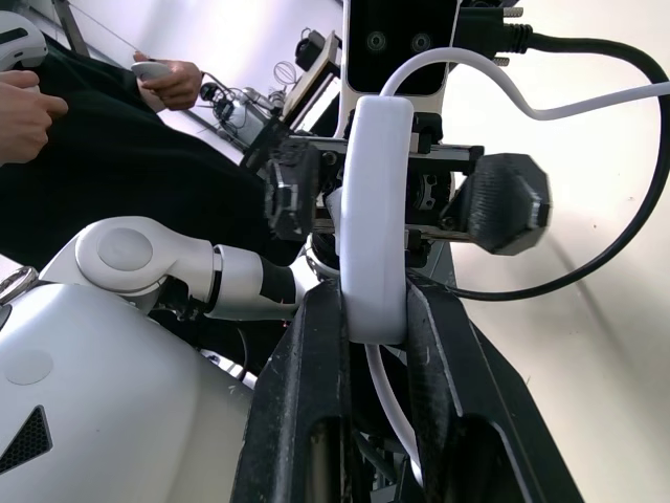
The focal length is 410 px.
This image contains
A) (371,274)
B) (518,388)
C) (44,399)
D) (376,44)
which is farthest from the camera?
(44,399)

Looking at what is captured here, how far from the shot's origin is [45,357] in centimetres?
22.1

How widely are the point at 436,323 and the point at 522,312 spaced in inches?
10.30

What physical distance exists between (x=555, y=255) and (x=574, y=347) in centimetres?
7.2

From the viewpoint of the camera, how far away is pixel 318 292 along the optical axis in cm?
8.0

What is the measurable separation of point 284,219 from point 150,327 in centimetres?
21.0

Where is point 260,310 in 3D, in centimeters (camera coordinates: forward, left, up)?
(37.9, 6.4, -5.5)

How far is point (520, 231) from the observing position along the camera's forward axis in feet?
0.313

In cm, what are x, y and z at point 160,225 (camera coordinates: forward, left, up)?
(34.9, 14.3, 2.2)

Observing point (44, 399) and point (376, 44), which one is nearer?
point (376, 44)

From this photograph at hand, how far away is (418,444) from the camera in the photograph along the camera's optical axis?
0.071m

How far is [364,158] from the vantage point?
0.085 m

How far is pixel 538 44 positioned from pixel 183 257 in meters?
0.283

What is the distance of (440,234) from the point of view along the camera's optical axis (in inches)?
6.67

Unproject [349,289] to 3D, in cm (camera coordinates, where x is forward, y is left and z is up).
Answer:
(8.5, -0.4, -0.8)

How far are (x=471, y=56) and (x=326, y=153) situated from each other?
2.46 inches

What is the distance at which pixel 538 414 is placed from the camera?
2.37 inches

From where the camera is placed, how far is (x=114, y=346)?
0.807ft

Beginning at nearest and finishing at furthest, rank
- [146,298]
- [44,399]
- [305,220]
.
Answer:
1. [305,220]
2. [44,399]
3. [146,298]

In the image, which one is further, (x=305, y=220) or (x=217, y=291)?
(x=217, y=291)

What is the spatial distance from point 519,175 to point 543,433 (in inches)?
2.69

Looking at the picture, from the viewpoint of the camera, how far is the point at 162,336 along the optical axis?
27.6 cm

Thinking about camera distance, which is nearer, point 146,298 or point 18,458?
point 18,458
